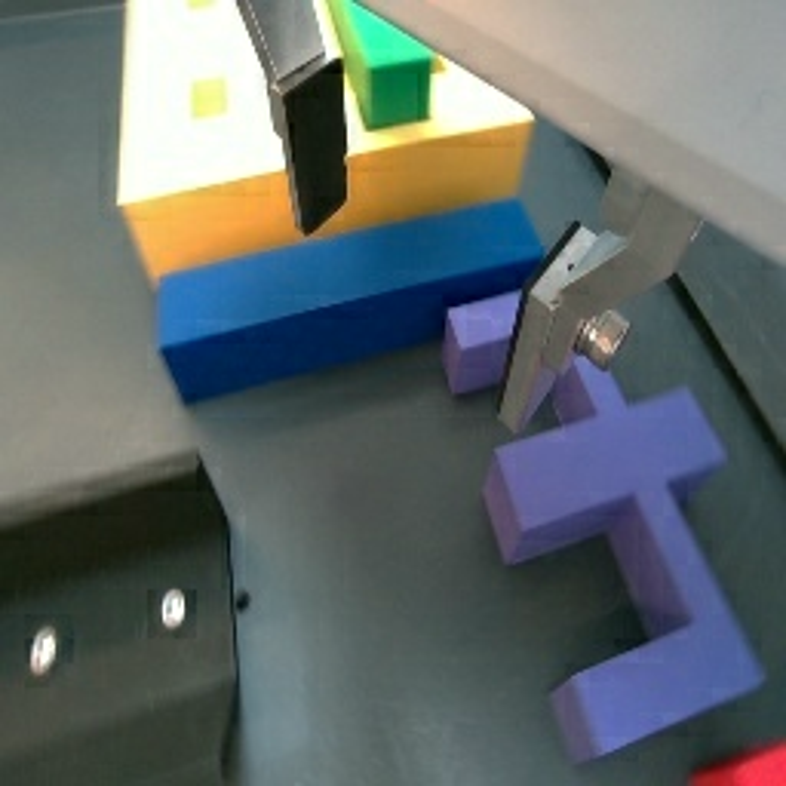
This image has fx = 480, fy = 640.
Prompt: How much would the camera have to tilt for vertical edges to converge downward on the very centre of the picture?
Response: Approx. 35 degrees

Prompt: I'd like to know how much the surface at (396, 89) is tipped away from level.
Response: Approx. 88 degrees

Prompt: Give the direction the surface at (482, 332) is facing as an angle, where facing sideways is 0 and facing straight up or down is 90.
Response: Approx. 87 degrees

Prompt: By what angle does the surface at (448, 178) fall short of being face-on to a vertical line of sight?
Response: Approx. 90 degrees

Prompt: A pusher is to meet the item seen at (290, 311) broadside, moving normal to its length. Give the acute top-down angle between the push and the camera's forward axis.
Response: Approx. 15 degrees

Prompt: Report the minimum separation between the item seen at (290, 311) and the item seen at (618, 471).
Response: Approx. 46 mm

